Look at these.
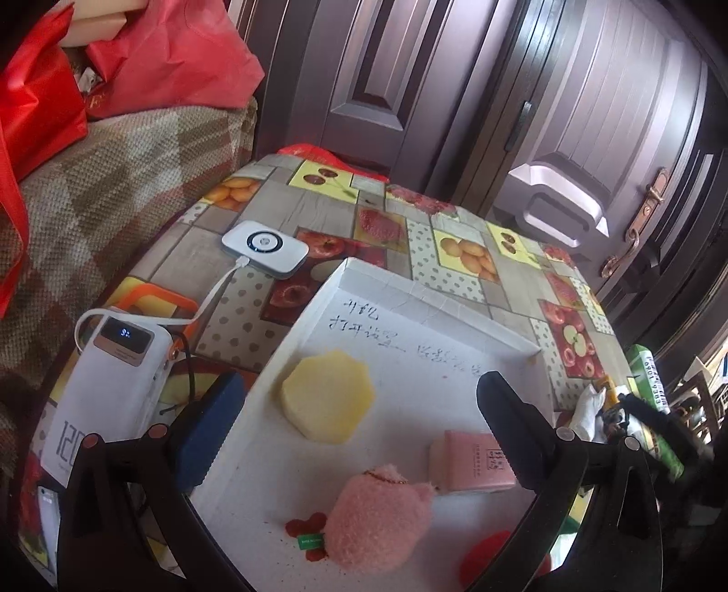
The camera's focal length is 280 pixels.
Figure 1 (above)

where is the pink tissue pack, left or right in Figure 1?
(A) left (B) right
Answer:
(B)
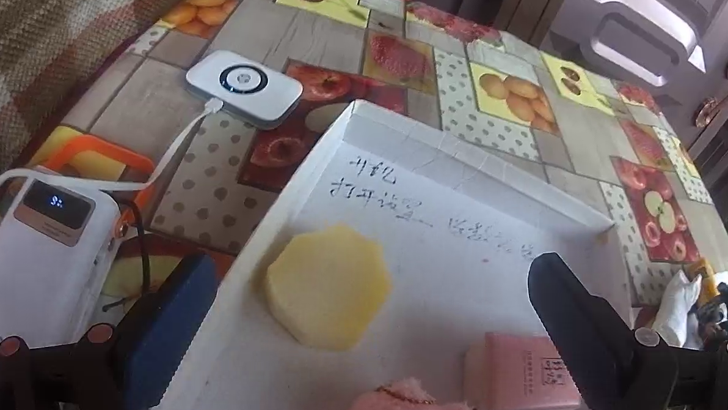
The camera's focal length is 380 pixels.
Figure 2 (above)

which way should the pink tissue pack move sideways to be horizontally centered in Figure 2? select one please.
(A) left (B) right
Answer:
(A)
